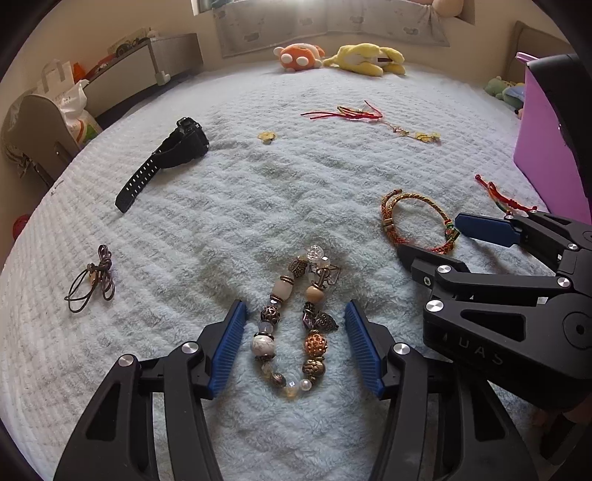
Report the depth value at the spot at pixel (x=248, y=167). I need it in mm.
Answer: I'd estimate 202 millimetres.
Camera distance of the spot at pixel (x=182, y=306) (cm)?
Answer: Looks like 11.9 centimetres.
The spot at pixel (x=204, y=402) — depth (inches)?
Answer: I'd estimate 3.4 inches.
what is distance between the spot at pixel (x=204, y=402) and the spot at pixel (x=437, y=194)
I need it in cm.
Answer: That's roughly 21.7 centimetres.
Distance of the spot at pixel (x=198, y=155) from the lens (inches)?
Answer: The depth is 9.0 inches.
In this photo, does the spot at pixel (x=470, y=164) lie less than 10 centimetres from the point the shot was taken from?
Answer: no
